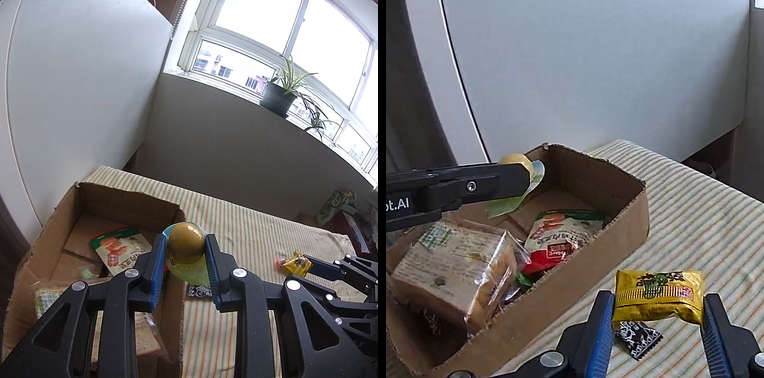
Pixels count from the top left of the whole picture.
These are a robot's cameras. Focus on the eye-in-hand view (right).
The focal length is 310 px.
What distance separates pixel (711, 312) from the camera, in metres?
0.091 metres
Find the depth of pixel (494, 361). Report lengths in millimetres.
212 millimetres
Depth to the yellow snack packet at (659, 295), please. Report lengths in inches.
4.1 inches
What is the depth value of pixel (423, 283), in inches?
8.9 inches
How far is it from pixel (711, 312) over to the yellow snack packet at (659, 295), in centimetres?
2.1 centimetres
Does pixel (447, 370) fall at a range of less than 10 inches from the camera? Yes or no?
yes
